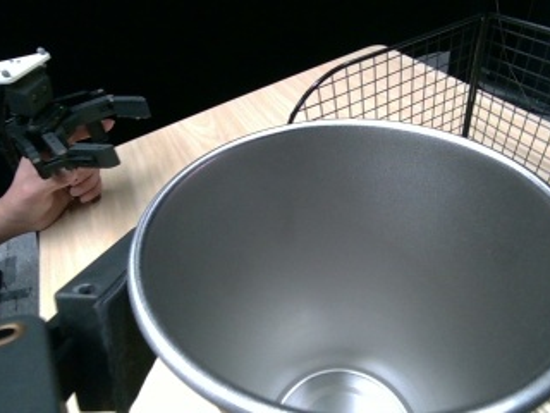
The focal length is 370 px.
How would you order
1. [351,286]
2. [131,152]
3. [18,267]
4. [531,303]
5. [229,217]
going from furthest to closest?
[18,267] > [131,152] > [351,286] > [229,217] > [531,303]

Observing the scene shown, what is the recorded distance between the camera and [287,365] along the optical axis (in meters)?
0.128

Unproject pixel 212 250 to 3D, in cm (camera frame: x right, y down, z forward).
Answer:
(-1.5, 1.1, 9.4)

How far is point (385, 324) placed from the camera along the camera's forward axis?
123 mm

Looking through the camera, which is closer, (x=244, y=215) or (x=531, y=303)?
(x=531, y=303)

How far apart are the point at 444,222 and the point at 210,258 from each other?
0.061 metres

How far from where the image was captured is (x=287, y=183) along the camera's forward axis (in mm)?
107

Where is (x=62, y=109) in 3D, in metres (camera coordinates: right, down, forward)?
(-0.230, -0.106, 0.421)

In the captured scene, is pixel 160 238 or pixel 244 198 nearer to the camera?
pixel 160 238

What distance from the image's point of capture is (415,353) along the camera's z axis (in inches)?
4.46

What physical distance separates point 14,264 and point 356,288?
1.669m

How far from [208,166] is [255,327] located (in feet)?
0.168

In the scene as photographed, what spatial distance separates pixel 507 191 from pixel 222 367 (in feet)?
0.264

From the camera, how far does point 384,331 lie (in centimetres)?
12.4

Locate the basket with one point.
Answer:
[468, 78]

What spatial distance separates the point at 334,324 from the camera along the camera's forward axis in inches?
5.16

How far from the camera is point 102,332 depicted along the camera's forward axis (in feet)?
0.209

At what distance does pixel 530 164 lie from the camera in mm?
383
